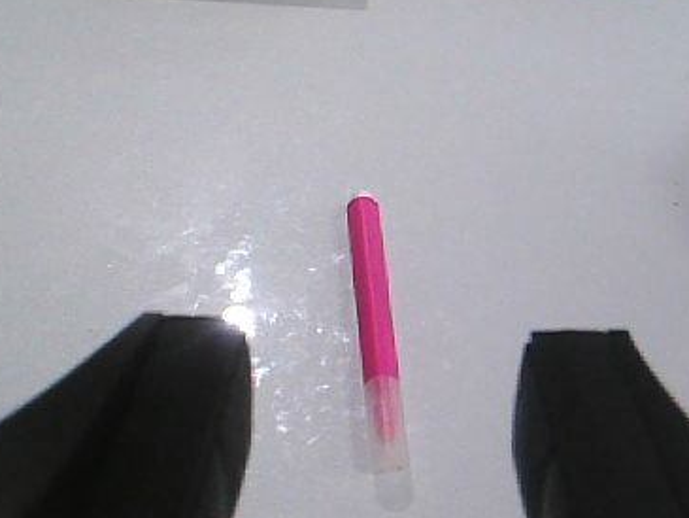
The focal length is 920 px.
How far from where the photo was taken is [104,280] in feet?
1.41

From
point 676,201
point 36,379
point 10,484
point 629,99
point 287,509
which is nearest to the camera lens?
point 10,484

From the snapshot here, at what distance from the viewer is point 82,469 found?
0.09m

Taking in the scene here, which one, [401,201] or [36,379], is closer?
[36,379]

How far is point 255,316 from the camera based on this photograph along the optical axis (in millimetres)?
420

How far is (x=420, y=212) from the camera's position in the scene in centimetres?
45.0

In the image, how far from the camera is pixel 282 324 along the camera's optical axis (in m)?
0.42

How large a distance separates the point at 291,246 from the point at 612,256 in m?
0.15

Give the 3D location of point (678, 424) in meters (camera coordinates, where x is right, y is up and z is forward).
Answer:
(0.034, -0.017, 0.094)

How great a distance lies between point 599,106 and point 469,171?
86 mm

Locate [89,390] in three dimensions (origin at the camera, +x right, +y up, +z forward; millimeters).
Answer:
(-26, -13, 98)

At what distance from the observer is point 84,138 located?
0.48 metres

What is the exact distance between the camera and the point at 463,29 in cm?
52.1

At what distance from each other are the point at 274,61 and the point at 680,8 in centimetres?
24.2

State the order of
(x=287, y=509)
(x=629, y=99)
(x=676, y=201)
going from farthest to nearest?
1. (x=629, y=99)
2. (x=676, y=201)
3. (x=287, y=509)

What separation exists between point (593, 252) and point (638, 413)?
0.35 meters

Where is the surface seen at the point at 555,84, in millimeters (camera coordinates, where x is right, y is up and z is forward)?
(116, 96, 497)

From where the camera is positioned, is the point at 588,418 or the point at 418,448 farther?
the point at 418,448

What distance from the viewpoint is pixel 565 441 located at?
92 millimetres

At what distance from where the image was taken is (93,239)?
17.41 inches

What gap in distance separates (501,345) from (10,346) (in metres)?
0.21

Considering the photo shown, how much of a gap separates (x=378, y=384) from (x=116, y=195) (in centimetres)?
16.4
